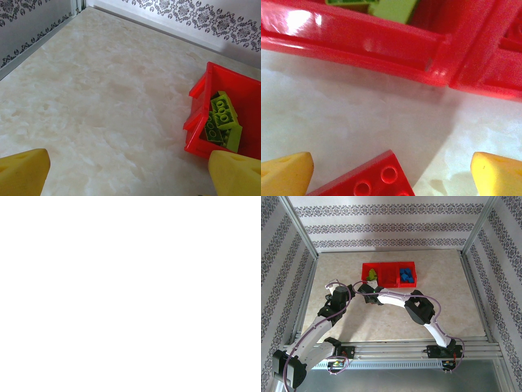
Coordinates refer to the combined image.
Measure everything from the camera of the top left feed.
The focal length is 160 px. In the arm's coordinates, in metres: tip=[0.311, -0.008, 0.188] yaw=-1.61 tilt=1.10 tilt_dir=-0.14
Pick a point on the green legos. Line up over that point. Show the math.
Green legos: at (220, 118)
Going straight down, the gripper lands at: (103, 193)
Offset right in the image ≈ 0.203 m
Offset up in the image ≈ 0.123 m
Image right, in the arm's axes = (cos(yaw), sin(yaw)) = (cos(-1.61), sin(-1.61)) = (-0.039, -0.999)
Image up, in the arm's axes = (-sin(yaw), cos(yaw)) = (0.999, -0.039)
Move = offset right · image right + offset up · image up = 0.203 · (-0.039, -0.999) + 0.123 · (0.999, -0.039) = (0.115, -0.208) m
Target = tip + move = (0.311, -0.008) + (0.115, -0.208) = (0.426, -0.216) m
Distance to move = √(0.115² + (-0.208)²) = 0.238 m
Lined up before moving (within 0.02 m)? 0.238 ≥ 0.02, so no
